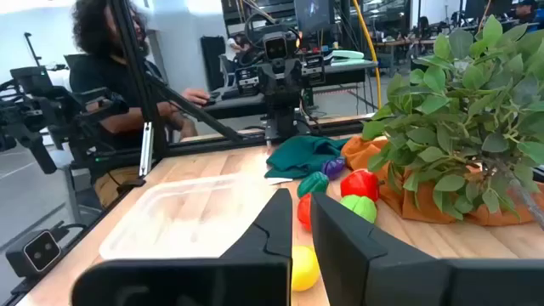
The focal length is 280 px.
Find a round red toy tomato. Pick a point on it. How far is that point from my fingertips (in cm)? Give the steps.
Where the fingertips would meet: pixel (296, 201), depth ~ 10.9 cm
Round red toy tomato: pixel (359, 184), depth ~ 40.3 cm
Forward = object depth - fingertip depth = 40.3 - 10.9 = 29.4 cm
Right of the fingertips ~ 12.2 cm
Down from the fingertips ~ 2.5 cm
Distance = sqrt(forward**2 + right**2 + down**2) = sqrt(29.4**2 + 12.2**2 + 2.5**2) = 31.9 cm
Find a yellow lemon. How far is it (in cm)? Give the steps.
Pixel: (304, 275)
Edges: (305, 246), (305, 289)
Span in pixels = 289 - 246 = 43 px
Physical span ~ 4.3 cm
Depth = focal length * physical span / span in pixels = 280 * 4.3 / 43 = 28.0 cm
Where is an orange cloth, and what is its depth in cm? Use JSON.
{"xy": [359, 149], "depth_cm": 55.3}
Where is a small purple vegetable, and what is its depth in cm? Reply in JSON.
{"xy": [333, 166], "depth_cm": 51.5}
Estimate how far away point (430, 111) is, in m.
0.290
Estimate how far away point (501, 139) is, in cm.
26.4
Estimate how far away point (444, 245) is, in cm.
32.3
